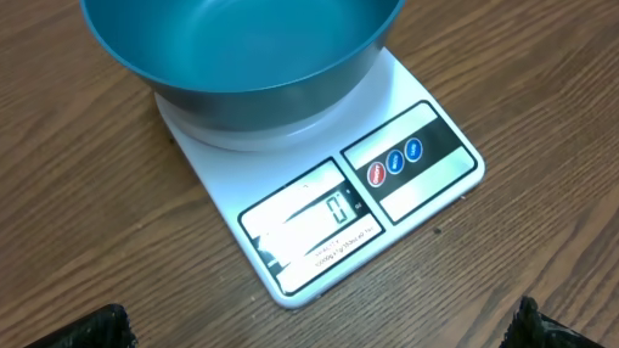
Operator: my fingertips and the scale @ x=328, y=183: how far apart? Roughly is fine.
Robot: Distance from the fingertips to the scale @ x=328, y=183: 146 mm.
Operator: If we only count the gripper's forward direction, how far is the blue bowl @ x=253, y=41 from the fingertips? Roughly is fine.
Robot: Looking down the gripper's axis, the fingertips are behind the blue bowl @ x=253, y=41 by 205 mm.
Operator: you need to point at the blue bowl @ x=253, y=41 - up or down in your camera picture?
Robot: In the wrist camera image, pointing straight at the blue bowl @ x=253, y=41 requires the gripper to move up.
Operator: What's the camera's distance to the TARE button @ x=412, y=145? Roughly is fine.
Robot: Judging by eye, the TARE button @ x=412, y=145 is 246 mm from the camera.
Operator: Is the blue bowl @ x=253, y=41 positioned to the left or right of the gripper in this frame?
Robot: The blue bowl @ x=253, y=41 lies to the gripper's left.
Operator: What's the horizontal offset of the TARE button @ x=412, y=145 from the tool tip in this view? Roughly is fine.
Robot: Compared with the fingertips, the TARE button @ x=412, y=145 sits off to the side by 54 mm right.
